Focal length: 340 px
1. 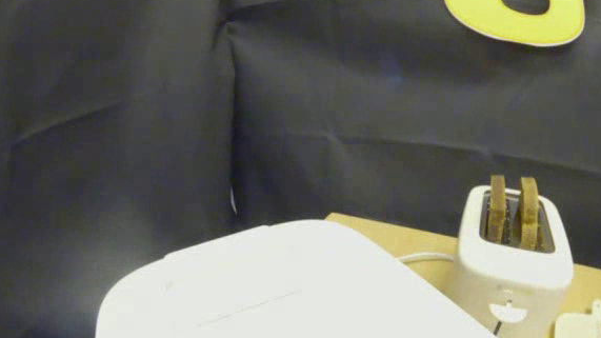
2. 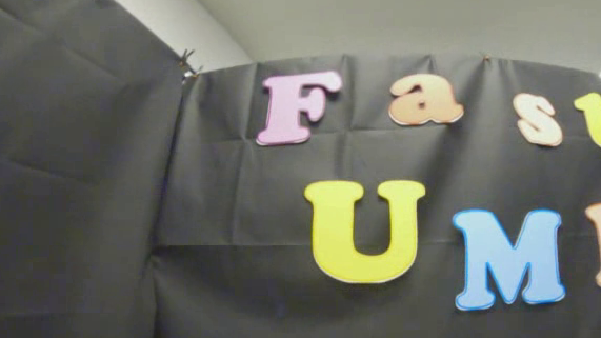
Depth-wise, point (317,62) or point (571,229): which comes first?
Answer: point (571,229)
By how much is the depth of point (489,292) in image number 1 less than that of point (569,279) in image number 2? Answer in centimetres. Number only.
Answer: 47.5
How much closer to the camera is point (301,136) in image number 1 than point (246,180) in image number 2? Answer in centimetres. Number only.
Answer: 28.5
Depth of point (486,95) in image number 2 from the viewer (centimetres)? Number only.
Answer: 109.2
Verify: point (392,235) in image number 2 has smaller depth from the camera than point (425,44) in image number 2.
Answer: yes
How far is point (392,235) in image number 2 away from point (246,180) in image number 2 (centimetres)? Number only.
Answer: 50.6
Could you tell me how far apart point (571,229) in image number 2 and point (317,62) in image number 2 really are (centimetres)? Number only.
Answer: 116.2
